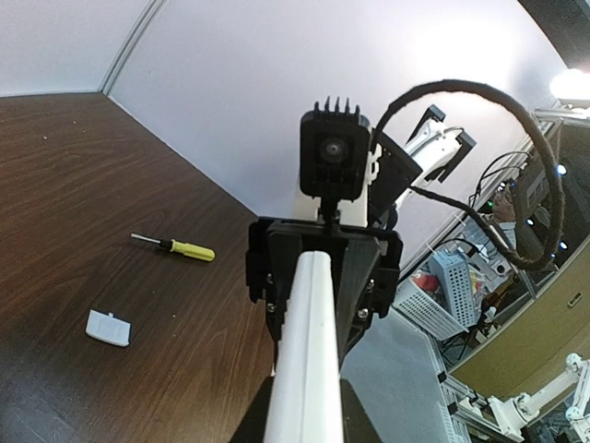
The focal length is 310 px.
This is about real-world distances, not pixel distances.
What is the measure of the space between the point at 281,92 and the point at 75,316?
2.140 ft

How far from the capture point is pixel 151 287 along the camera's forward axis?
0.37 metres

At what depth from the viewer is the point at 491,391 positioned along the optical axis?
84.46 inches

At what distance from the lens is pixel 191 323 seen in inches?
14.81

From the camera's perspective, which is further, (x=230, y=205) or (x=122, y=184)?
(x=230, y=205)

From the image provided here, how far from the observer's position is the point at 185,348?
0.34 metres

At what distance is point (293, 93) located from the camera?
0.71 metres

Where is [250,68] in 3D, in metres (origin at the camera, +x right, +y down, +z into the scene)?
(-0.133, -0.405, 0.698)

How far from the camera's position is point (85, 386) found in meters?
0.22

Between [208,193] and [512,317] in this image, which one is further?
[512,317]

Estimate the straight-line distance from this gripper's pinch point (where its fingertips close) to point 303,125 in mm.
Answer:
120

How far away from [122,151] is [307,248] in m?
0.56

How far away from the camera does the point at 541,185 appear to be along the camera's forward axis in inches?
27.64

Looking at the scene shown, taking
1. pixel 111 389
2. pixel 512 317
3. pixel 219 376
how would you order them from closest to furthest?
1. pixel 111 389
2. pixel 219 376
3. pixel 512 317

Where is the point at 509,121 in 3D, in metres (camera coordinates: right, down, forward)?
(0.549, -0.292, 0.668)

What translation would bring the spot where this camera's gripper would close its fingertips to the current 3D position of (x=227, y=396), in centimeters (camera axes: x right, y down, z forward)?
(-9.1, 14.2, 23.1)

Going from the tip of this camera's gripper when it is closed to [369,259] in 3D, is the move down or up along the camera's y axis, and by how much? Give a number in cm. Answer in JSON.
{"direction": "up", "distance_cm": 3.7}

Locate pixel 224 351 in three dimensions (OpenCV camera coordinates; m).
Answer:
(-0.104, 0.158, 0.379)

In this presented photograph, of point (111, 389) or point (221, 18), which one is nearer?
point (111, 389)

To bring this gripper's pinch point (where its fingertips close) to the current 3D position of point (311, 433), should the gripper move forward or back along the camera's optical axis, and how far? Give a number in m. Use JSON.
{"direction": "back", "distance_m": 0.041}

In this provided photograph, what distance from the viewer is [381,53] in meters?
0.66

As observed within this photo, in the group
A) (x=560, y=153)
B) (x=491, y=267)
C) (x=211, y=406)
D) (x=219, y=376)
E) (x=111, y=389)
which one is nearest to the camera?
(x=111, y=389)

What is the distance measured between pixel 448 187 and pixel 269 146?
0.47 metres

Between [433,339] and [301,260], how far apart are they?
1000 millimetres

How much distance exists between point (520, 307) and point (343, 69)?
291.7 cm

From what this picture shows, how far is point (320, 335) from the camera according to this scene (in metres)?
0.09

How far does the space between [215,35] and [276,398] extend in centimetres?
84.6
